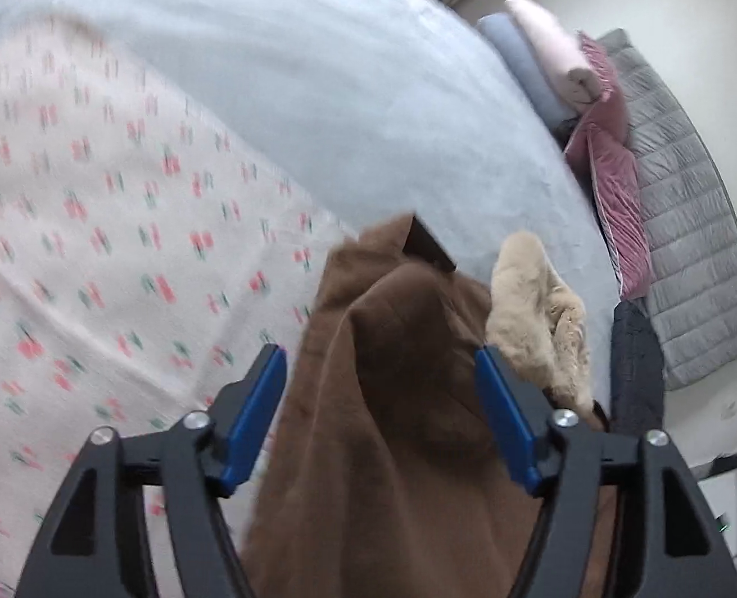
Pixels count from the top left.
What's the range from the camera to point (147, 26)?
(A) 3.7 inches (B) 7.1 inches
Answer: (B) 7.1 inches
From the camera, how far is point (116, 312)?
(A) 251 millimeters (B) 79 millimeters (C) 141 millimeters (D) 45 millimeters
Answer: (C) 141 millimeters
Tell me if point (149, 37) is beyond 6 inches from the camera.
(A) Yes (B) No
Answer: (A) Yes
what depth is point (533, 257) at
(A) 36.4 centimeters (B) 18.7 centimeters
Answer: (A) 36.4 centimeters
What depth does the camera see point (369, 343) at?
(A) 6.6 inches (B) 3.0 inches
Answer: (A) 6.6 inches
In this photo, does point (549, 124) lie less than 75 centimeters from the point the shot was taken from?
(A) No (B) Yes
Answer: (A) No
